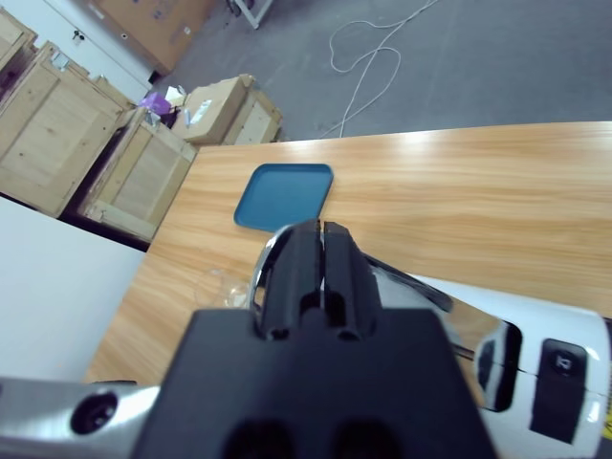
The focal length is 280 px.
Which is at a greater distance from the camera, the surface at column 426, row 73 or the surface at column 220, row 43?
the surface at column 220, row 43
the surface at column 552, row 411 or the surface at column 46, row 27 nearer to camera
the surface at column 552, row 411
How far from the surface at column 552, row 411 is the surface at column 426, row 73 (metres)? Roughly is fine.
1.9 m
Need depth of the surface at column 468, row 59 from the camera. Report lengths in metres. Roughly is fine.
1.5 m
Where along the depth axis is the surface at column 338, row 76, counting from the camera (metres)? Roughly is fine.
2.1 m
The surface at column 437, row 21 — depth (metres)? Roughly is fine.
1.8 m
